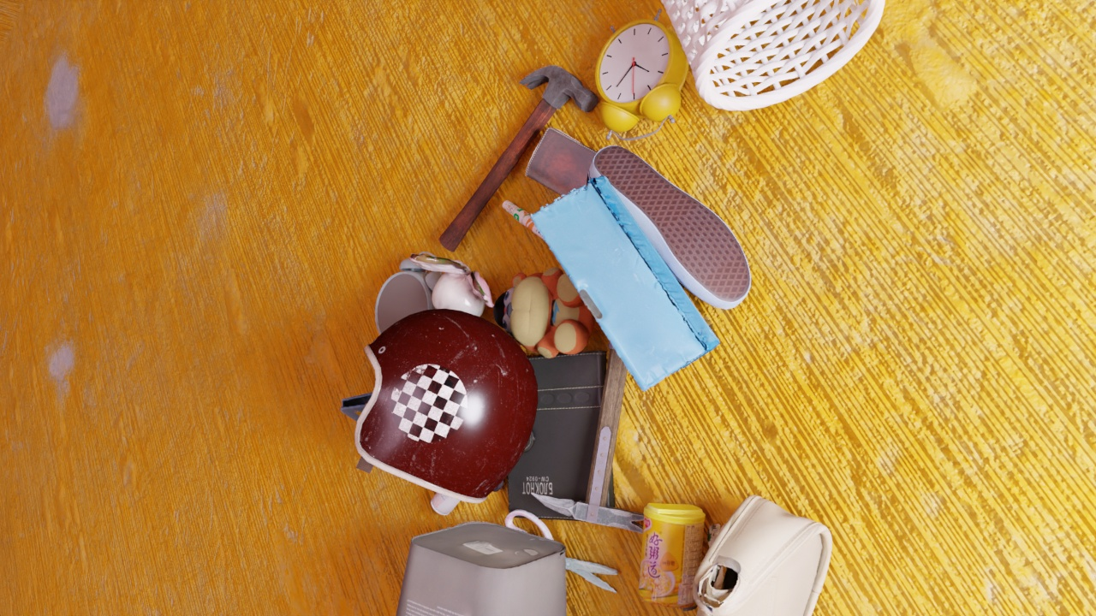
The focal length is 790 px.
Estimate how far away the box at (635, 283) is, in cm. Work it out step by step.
Opposite edges: (563, 195), (681, 369)
Physical size ≈ 23.3 cm
Size in pixels = sqrt((681 - 563)^2 + (369 - 195)^2) = 210 px
Distance = focal length * physical size / size in pixels = 790 * 23.3 / 210 = 87.7 cm
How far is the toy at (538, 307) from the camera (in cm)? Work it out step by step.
Opposite edges: (514, 277), (584, 350)
Physical size ≈ 12.7 cm
Size in pixels = sqrt((584 - 514)^2 + (350 - 277)^2) = 101 px
Distance = focal length * physical size / size in pixels = 790 * 12.7 / 101 = 99.3 cm
